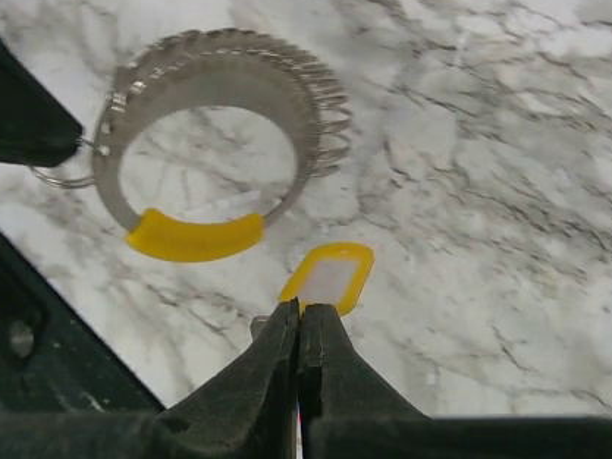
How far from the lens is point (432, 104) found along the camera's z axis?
0.965ft

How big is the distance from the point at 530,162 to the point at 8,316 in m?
0.44

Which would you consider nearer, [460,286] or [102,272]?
[460,286]

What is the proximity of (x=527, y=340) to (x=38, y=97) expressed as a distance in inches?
9.21

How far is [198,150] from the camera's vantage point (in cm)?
37.8

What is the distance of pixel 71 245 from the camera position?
453 mm

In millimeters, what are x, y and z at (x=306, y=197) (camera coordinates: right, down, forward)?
(0, -19, 338)

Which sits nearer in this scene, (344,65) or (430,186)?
(430,186)

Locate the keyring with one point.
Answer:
(219, 53)

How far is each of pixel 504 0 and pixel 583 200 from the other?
10.2 cm

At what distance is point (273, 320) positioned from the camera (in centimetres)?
12.6

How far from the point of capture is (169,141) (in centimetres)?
39.1

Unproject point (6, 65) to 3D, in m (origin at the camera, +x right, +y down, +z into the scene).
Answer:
(-0.091, -0.050, 0.180)

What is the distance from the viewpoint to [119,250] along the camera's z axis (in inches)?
16.72

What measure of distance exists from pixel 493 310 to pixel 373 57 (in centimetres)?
14.7

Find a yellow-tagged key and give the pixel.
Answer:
[326, 279]

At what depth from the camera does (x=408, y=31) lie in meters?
0.30

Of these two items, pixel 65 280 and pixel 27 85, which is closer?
pixel 27 85

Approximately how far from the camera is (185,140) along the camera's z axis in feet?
1.26
